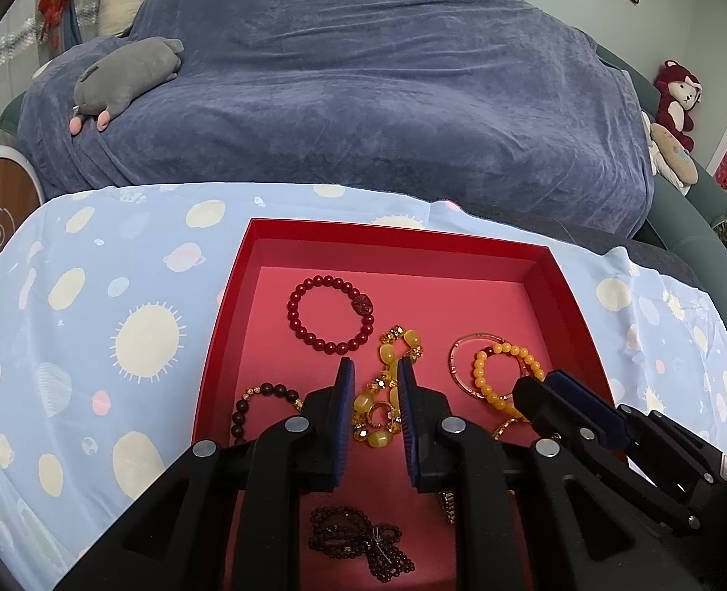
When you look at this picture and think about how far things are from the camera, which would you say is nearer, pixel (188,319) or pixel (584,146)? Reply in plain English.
Between pixel (188,319) and pixel (584,146), the one that comes first in depth is pixel (188,319).
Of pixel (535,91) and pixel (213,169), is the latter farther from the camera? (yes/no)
no
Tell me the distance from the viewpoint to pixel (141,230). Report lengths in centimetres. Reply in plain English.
The camera sees pixel (141,230) at a depth of 25.3 cm.
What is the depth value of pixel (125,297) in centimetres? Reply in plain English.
Pixel (125,297) appears at a camera distance of 20.5 cm.
